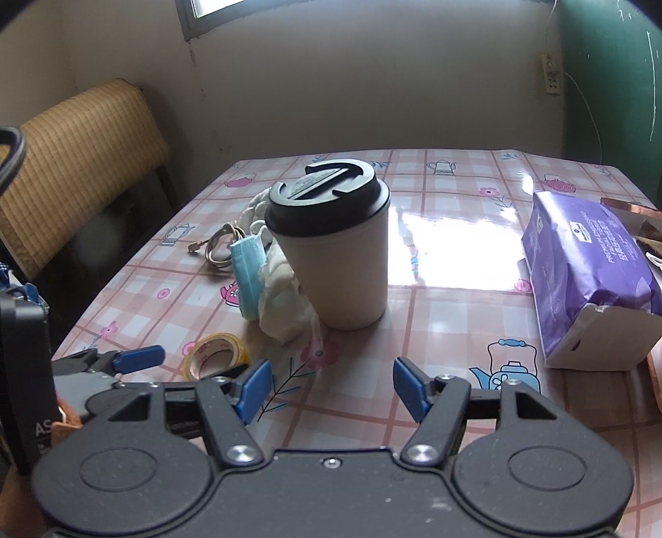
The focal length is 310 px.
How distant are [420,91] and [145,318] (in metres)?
1.07

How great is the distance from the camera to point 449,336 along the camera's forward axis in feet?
0.75

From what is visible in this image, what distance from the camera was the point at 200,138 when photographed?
3.669 ft

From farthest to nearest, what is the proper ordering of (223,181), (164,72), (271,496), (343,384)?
(164,72), (223,181), (343,384), (271,496)

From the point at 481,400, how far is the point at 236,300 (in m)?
0.27

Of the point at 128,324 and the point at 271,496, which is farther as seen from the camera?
the point at 128,324

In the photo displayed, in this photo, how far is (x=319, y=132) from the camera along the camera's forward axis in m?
1.05

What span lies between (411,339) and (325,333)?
0.236 ft

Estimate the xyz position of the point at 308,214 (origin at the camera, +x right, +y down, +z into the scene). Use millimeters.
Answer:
(-14, -44, 173)

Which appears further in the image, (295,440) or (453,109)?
(453,109)

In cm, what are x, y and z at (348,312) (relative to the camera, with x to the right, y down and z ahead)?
(1.3, 1.7, 23.7)

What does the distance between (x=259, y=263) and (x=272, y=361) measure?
8.4 cm

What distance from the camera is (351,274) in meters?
0.21

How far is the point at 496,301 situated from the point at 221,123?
1226 millimetres

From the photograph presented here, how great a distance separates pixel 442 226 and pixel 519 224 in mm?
101

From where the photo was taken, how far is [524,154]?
461 mm

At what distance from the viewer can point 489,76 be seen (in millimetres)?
780

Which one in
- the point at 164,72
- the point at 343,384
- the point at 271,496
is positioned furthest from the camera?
the point at 164,72

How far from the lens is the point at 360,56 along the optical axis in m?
0.83

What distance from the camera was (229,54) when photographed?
33.85 inches

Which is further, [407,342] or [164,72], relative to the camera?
[164,72]

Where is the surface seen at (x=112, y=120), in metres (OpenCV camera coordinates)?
(-0.765, -0.592, 0.743)

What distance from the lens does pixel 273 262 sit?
257mm
